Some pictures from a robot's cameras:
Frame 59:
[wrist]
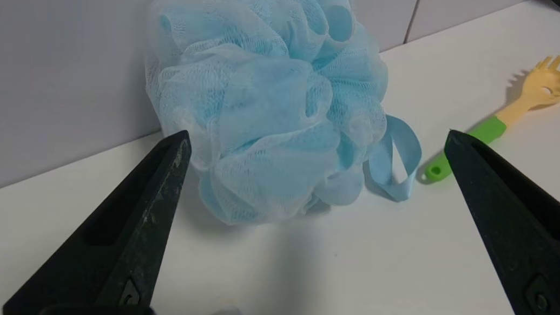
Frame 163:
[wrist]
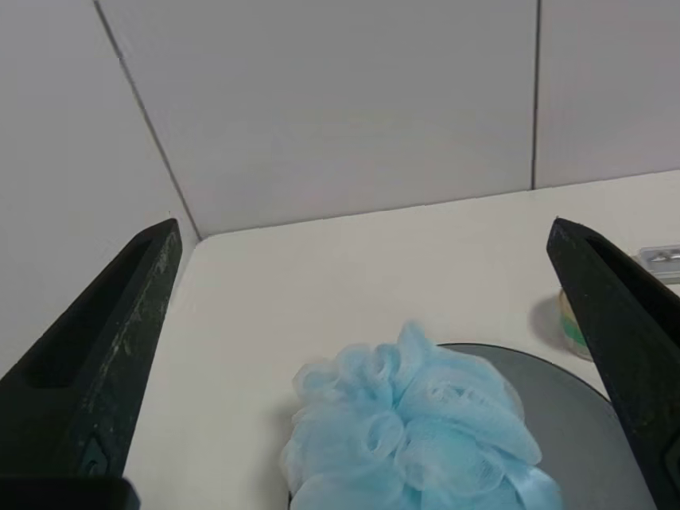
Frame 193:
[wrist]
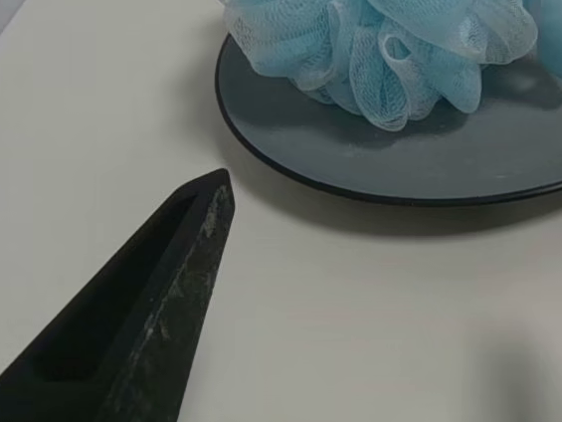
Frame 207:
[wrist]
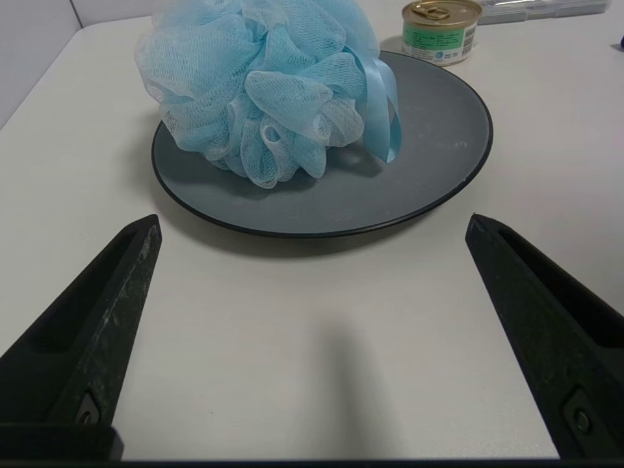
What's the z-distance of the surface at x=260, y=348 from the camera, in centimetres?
20.0
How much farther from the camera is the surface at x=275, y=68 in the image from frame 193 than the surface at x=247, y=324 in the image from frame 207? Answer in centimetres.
3.1
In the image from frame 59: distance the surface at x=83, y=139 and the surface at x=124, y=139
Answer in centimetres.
2.7
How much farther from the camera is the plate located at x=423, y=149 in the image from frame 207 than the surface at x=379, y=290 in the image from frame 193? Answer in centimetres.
5.6
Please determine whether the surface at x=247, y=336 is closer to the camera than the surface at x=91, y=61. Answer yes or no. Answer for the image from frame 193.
Yes
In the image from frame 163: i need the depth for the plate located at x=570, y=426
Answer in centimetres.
34.8
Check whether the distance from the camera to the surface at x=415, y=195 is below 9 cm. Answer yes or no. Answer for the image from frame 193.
No
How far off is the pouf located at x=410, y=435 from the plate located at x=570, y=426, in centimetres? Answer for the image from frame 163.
14.9
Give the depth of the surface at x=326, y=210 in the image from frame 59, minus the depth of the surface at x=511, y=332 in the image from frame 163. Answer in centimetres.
-20.0
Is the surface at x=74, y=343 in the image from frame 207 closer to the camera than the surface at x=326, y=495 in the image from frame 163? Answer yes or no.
Yes
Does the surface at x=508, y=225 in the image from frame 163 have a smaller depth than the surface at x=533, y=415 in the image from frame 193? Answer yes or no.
No
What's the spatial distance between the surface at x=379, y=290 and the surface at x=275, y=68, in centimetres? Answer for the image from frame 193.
9.0
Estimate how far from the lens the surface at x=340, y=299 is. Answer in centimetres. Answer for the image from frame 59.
20.4
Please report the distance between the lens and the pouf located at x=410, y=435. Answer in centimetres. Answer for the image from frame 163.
26.0
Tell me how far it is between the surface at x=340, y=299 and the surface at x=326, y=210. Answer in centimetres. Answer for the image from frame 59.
5.6
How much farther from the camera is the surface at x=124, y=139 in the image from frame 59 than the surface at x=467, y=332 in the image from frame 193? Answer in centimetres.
6.7
